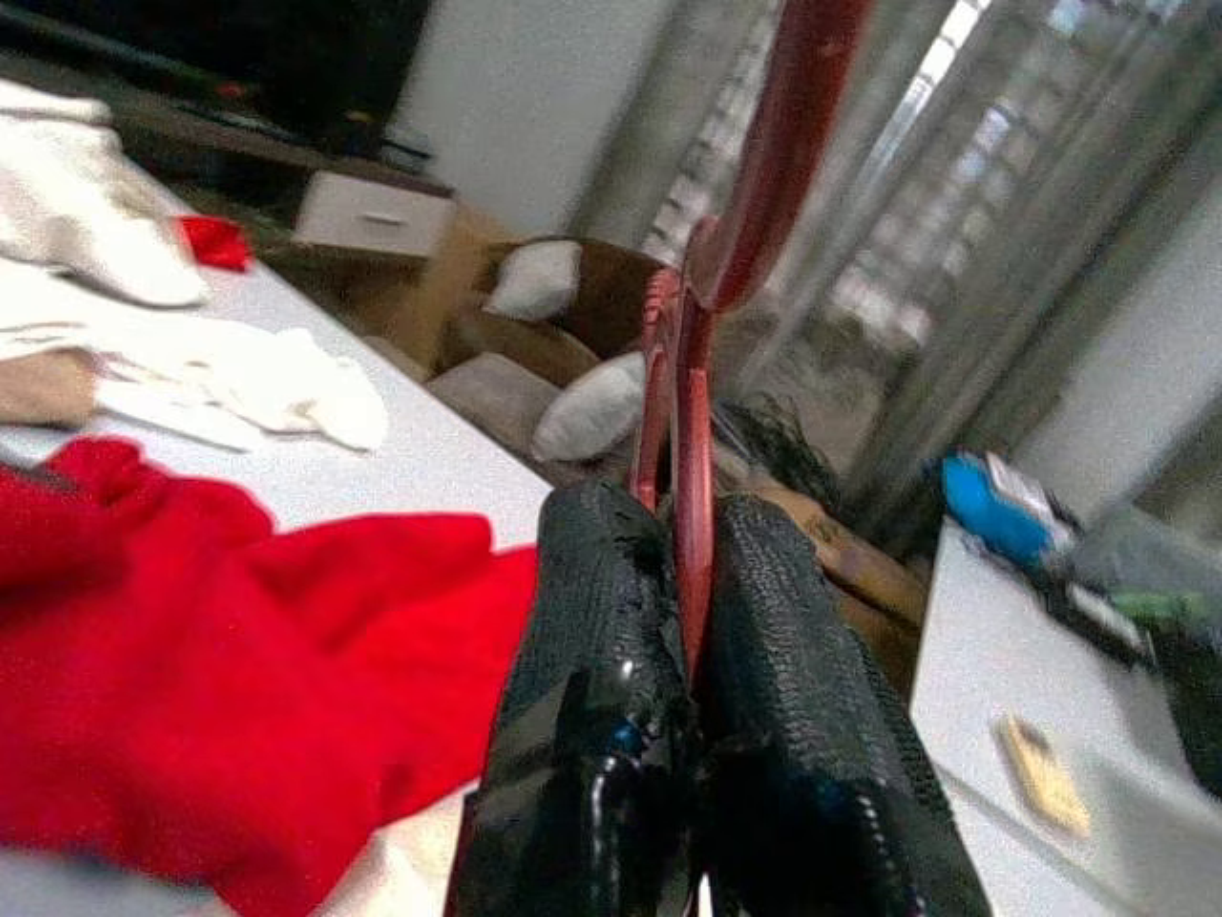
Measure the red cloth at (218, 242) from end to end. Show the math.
Real size ~ 7.4 cm
Endpoints: (186, 236), (248, 248)
Size in pixels = sqrt((248 - 186)**2 + (248 - 236)**2) = 63 px
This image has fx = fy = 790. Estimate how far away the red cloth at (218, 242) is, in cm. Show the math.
Distance = focal length * real size / size in pixels = 790 * 7.4 / 63 = 92.8 cm
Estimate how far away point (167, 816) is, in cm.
25.3
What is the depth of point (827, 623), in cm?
6.7
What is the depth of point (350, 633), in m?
0.44
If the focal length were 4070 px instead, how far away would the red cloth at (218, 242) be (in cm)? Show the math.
Distance = focal length * real size / size in pixels = 4070 * 7.4 / 63 = 478.1 cm
